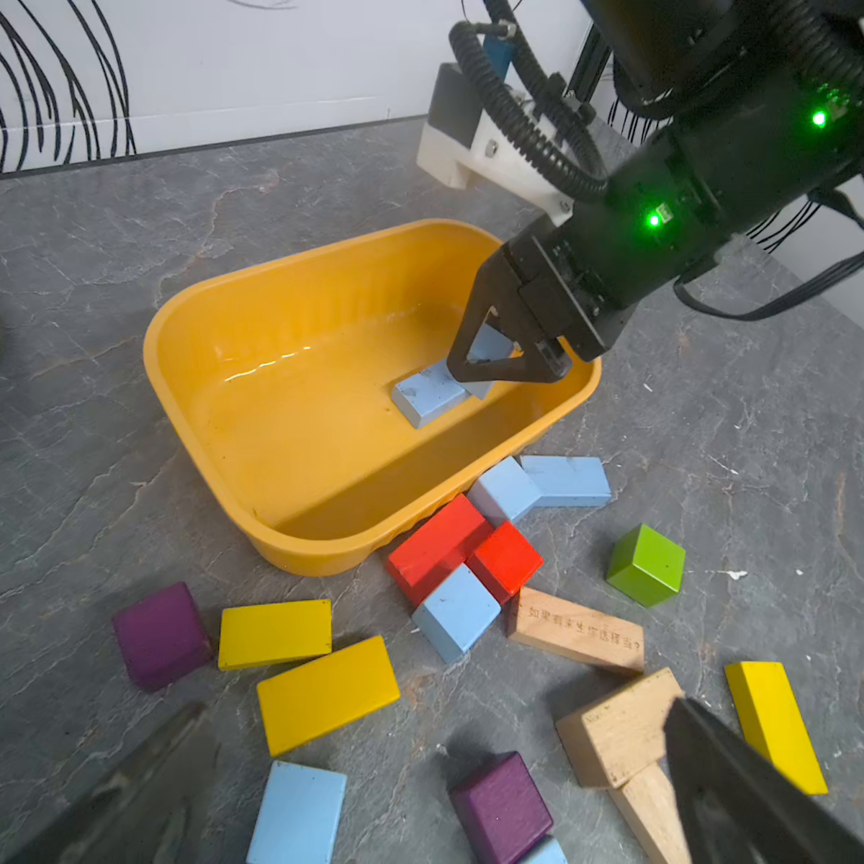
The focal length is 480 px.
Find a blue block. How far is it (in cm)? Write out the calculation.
Location: (302, 802)
Edge pixels: (260, 811), (337, 827)
Size in the image = sqrt((337 - 260)**2 + (827 - 811)**2) = 79 px
Physical size ~ 2.9 cm
Depth = focal length * physical size / size in the image = 480 * 2.9 / 79 = 17.6 cm
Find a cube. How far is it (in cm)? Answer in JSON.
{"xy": [163, 640], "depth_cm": 20.0}
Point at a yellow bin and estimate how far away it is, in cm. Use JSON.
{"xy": [282, 346], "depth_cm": 31.8}
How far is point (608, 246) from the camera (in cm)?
22.0
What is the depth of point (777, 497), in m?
0.38
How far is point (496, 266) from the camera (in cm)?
23.5
